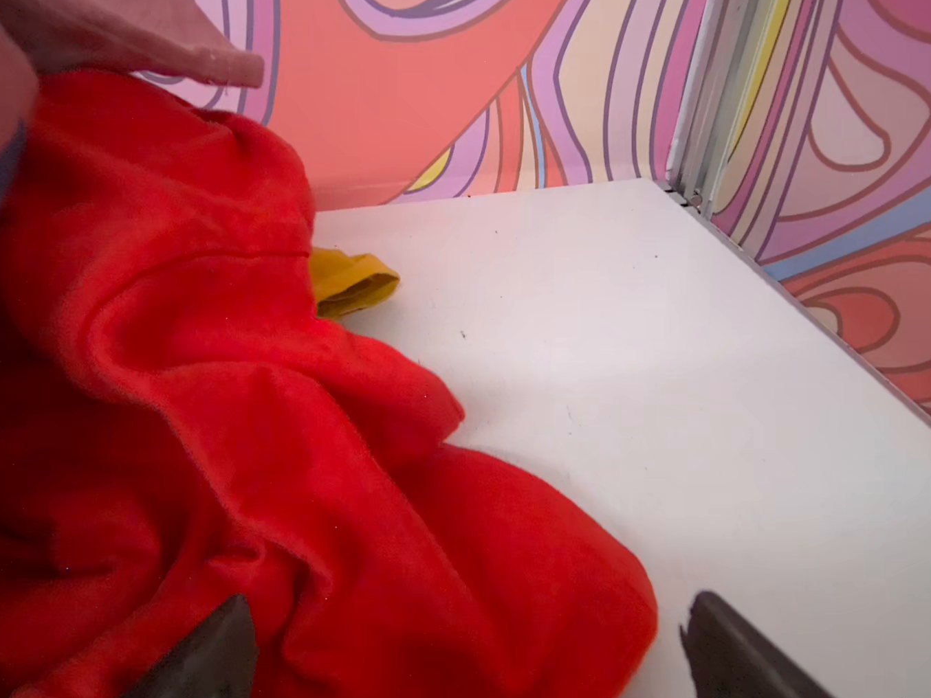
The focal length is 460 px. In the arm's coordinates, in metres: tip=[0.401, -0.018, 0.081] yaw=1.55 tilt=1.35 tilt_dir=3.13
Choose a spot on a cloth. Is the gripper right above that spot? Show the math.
Cloth: at (47, 488)
Spot straight below the gripper: (466, 684)
Error right in the picture ≈ -0.092 m
Error up in the picture ≈ 0.021 m
Picture right, in the arm's axes = (cos(yaw), sin(yaw)) = (cos(1.55), sin(1.55)) = (0.021, 1.000)
Picture up, in the arm's axes = (-sin(yaw), cos(yaw)) = (-1.000, 0.021)
Move = error right * picture right + error up * picture up = -0.092 * (0.021, 1.000) + 0.021 * (-1.000, 0.021) = (-0.023, -0.092) m
Goal = tip + move = (0.401, -0.018) + (-0.023, -0.092) = (0.378, -0.110) m
Distance to move = sqrt((-0.023)^2 + (-0.092)^2) = 0.095 m
Lined up (within 0.02 m)? 0.095 >= 0.02, so no
